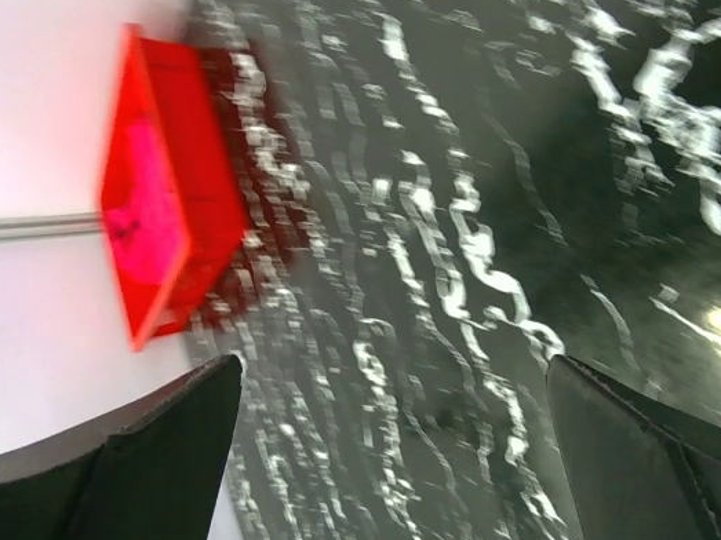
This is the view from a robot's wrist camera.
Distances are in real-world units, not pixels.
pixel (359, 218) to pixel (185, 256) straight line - 9.5 in.
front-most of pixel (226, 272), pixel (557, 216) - Pixel (557, 216).
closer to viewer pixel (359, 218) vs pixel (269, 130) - Pixel (359, 218).
